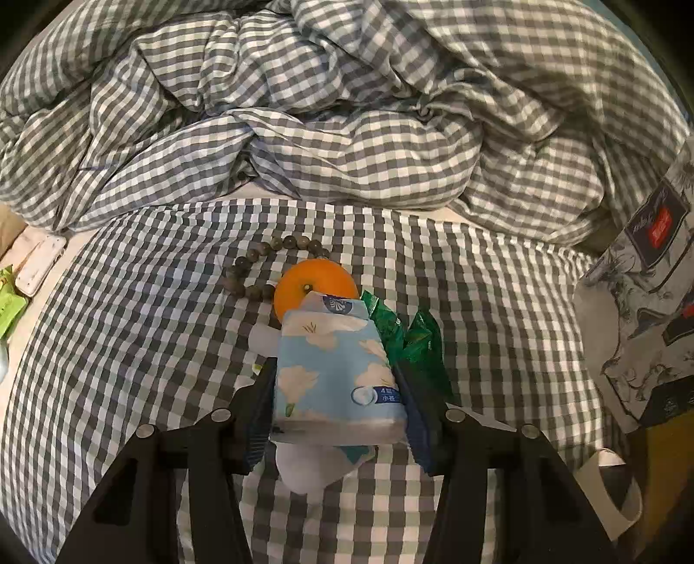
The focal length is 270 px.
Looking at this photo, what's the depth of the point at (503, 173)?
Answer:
9in
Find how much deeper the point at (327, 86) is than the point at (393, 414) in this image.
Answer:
4in
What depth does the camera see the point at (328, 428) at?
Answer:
3in
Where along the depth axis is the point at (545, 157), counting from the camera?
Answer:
8in
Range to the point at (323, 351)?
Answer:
5in
